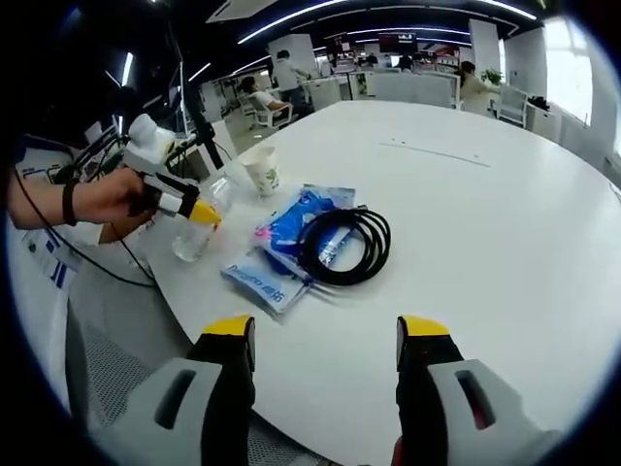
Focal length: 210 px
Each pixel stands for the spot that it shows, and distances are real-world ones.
What's the straight distance from the spot at (207,195) over to the spot at (392,345)? 30.4 centimeters.
Estimate depth: the spot at (298,78). 288.9 centimeters.
which is nearer, the spot at (363,190) or the spot at (207,195) The spot at (207,195).
